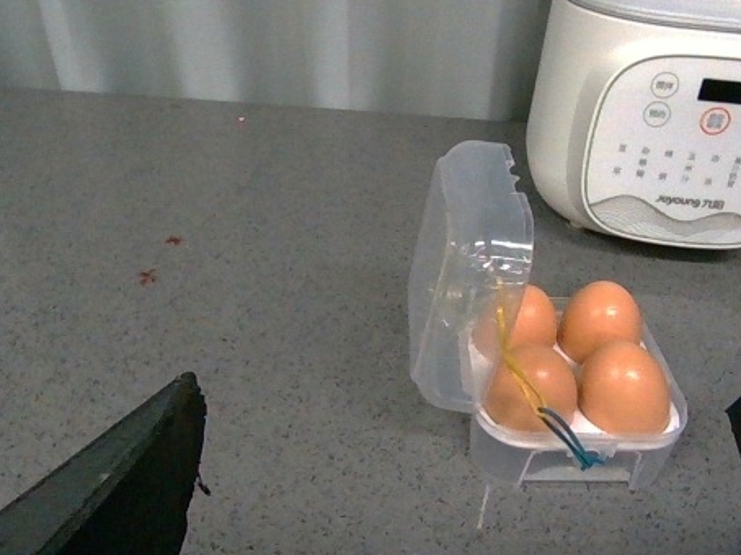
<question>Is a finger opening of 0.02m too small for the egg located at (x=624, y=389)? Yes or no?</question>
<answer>yes</answer>
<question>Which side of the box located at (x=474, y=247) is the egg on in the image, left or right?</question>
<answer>right</answer>
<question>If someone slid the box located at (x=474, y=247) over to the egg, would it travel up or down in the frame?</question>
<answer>down</answer>
